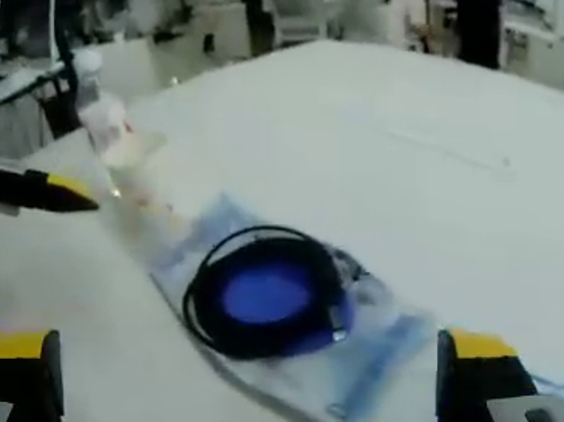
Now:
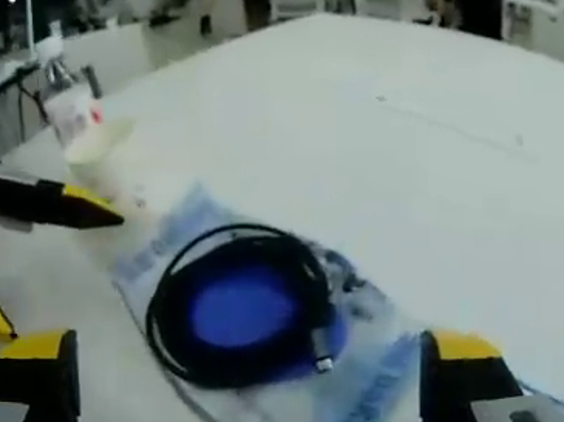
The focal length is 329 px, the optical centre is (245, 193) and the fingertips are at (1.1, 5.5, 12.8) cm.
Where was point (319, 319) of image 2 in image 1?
[333, 300]
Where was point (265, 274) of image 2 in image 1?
[286, 267]
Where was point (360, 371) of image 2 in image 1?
[369, 342]
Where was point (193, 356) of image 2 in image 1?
[227, 332]
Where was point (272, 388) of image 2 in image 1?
[296, 356]
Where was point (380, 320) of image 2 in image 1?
[382, 304]
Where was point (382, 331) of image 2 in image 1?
[384, 312]
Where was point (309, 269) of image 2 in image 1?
[324, 263]
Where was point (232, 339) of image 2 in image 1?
[261, 317]
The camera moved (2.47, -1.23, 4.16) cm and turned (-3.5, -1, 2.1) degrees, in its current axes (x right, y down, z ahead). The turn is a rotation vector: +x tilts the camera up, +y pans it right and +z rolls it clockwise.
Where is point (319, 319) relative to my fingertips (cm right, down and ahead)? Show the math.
In image 1: (333, 300)
Lens distortion: small
Corrected for the turn = (333, 300) rotated by (3.5, 1, -2.1) degrees = (341, 275)
Parallax in y = 275 − 319 = -44 px
Pixels from centre = 275 − 193 = 82 px
Depth = (focal length × move down − pixels from centre × move ahead) / parallax = (329 × (-1.23) − 82 × 4.16) / (-44) = (-404.67 − 341.12) / (-44) = -745.79 / (-44) = 16.9 cm
Right of the camera ≈ 4.2 cm
Down from the camera ≈ 7.0 cm
Offset = (right, down, depth) − fingertips = (4.2, 7.0, 16.9) − (1.1, 5.5, 12.8) = (3.1, 1.5, 4.1) cm
Between the fingers? no
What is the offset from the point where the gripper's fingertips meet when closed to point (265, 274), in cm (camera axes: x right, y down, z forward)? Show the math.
In image 1: (286, 267)
Lens distortion: small
Corrected for the turn = (286, 267) rotated by (3.5, 1, -2.1) degrees = (294, 245)
Parallax in x = 294 − 265 = 29 px
Pixels from centre = 294 − 245 = 49 px
Depth = (focal length × move right − pixels from centre × move ahead) / parallax = (329 × 2.47 − 49 × 4.16) / 29 = (812.63 − 203.84) / 29 = 608.79 / 29 = 21.0 cm
Right of the camera = (x − centre x) × depth / focal length = (265 − 245) × 21.0 / 329 = 1.3 cm
Down from the camera = (y − centre y) × depth / focal length = (274 − 193) × 21.0 / 329 = 5.2 cm
Offset = (right, down, depth) − fingertips = (1.3, 5.2, 21.0) − (1.1, 5.5, 12.8) = (0.2, -0.3, 8.2) cm
Between the fingers? no
